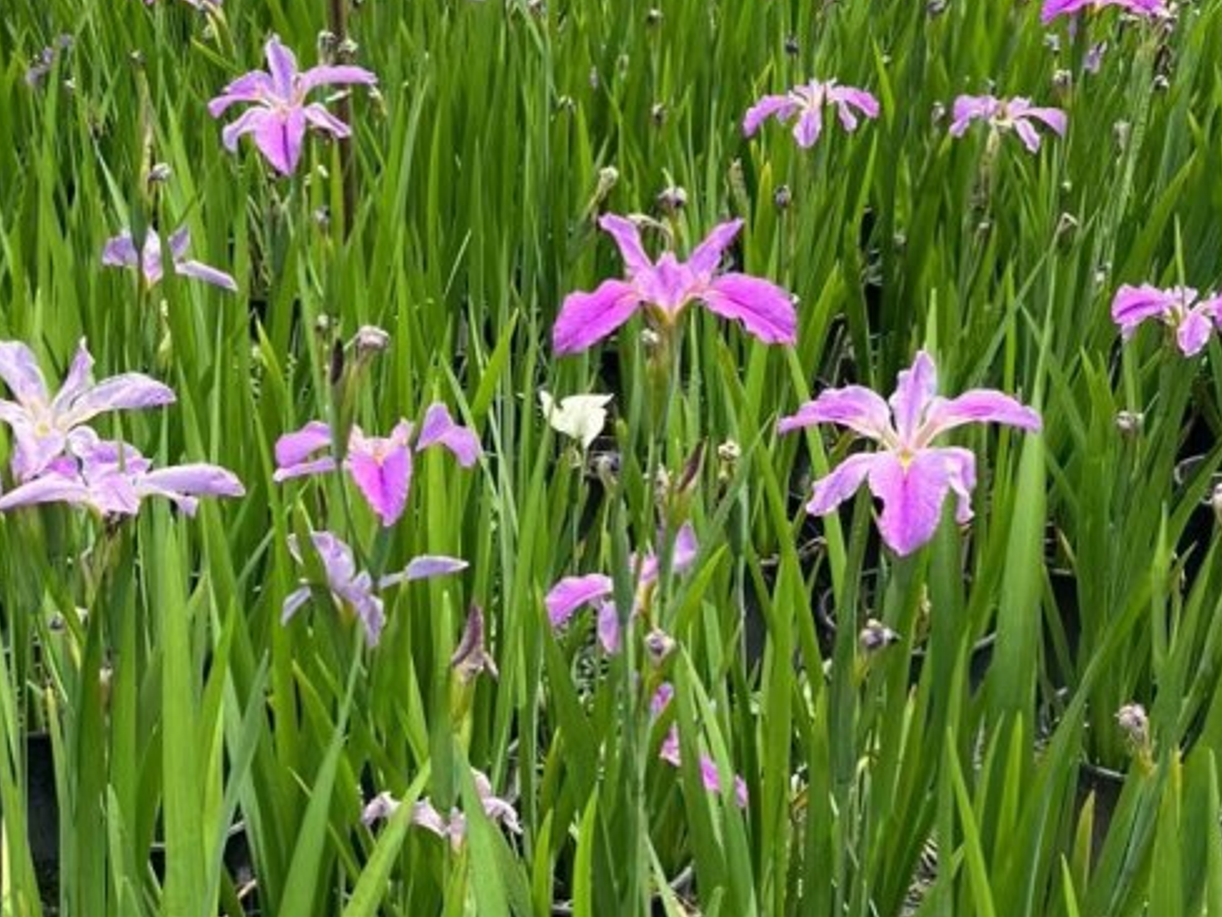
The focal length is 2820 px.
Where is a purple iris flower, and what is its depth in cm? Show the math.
Pixel: (905, 449)
Edges: (812, 487), (1037, 417)
Apparent size = sqrt((1037 - 812)**2 + (487 - 417)**2) = 236 px
Physical size ~ 13.3 cm
Distance = focal length * physical size / apparent size = 2820 * 13.3 / 236 = 158.9 cm
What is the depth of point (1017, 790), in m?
1.59
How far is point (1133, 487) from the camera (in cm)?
171.9
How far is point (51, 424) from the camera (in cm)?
159.1
